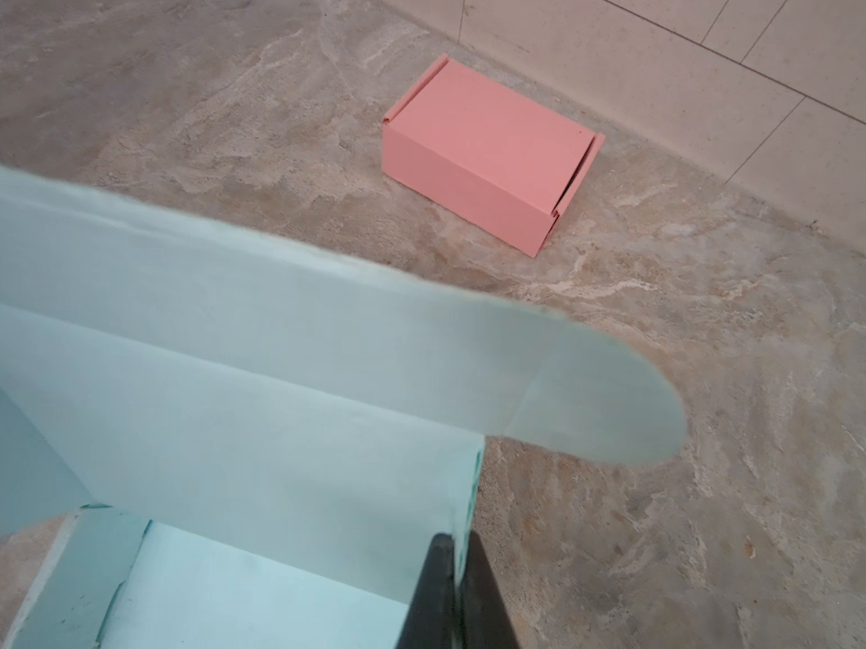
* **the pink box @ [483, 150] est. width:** 155 millimeters
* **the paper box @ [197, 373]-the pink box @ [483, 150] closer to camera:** the paper box
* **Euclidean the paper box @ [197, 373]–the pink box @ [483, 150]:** 262 millimeters
